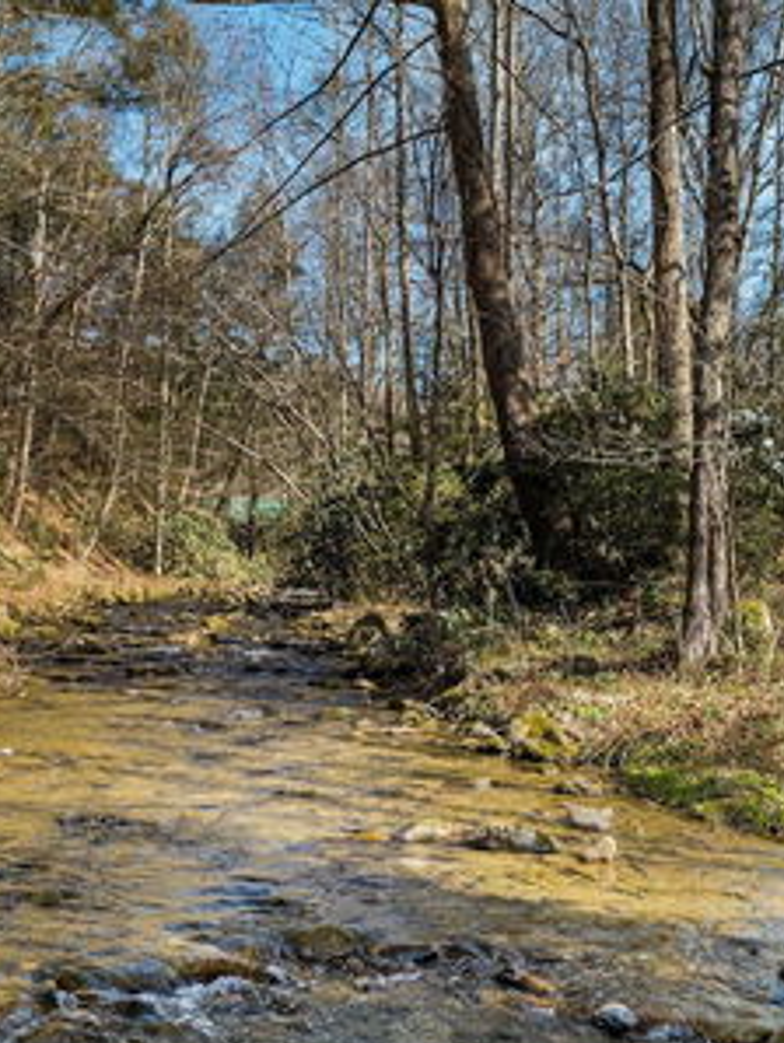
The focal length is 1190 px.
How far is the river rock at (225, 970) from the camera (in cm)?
481.4
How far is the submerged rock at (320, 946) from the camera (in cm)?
512.7
